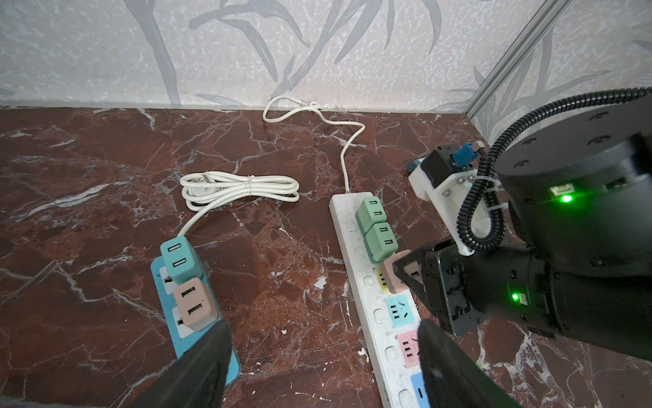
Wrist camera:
Q: Scanning sideways across the image, starting from which edge, left or right, would the teal plug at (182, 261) turn up later?
A: right
Q: In photo terms, if a rope tied to the blue power strip is pulled leftwards, does the blue power strip move toward the centre or away from the centre?
A: away from the centre
